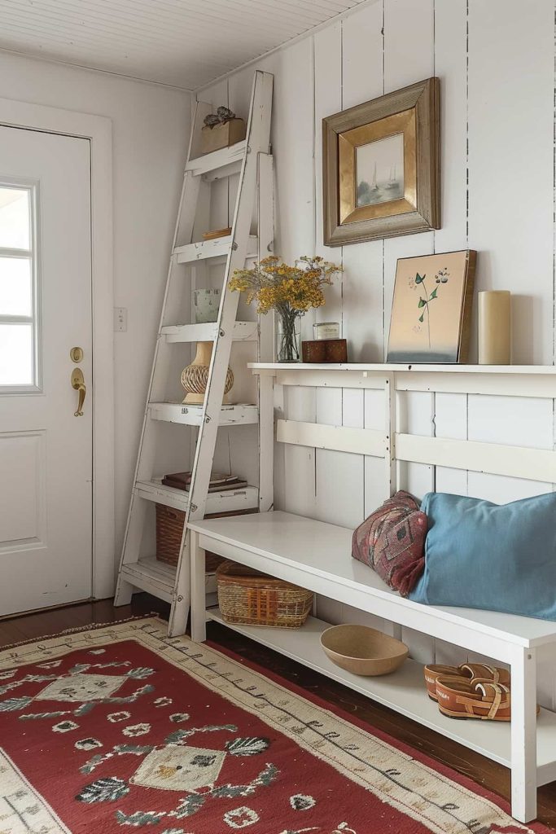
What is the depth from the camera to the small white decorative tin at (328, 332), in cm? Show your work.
Edge pixels: (313, 331), (340, 331)
Physical size across the view ≈ 9.7 cm
Apparent size = 340 - 313 = 27 px
Focal length ≈ 800 px
Depth = focal length · physical size / apparent size = 800 · 9.7 / 27 = 287.4 cm
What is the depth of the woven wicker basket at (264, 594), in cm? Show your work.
Edge pixels: (216, 578), (310, 614)
Physical size across the view ≈ 35.3 cm
Apparent size = √((310 - 216)² + (614 - 578)²) = 101 px
Depth = focal length · physical size / apparent size = 800 · 35.3 / 101 = 279.6 cm
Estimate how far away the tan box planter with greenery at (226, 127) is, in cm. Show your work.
Edge pixels: (222, 106), (222, 148)
Physical size across the view ≈ 17.8 cm
Apparent size = 148 - 106 = 42 px
Depth = focal length · physical size / apparent size = 800 · 17.8 / 42 = 339.0 cm
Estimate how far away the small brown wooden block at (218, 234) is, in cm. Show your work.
Edge pixels: (202, 237), (231, 231)
Physical size across the view ≈ 12.2 cm
Apparent size = √((231 - 202)² + (237 - 231)²) = 30 px
Depth = focal length · physical size / apparent size = 800 · 12.2 / 30 = 325.3 cm
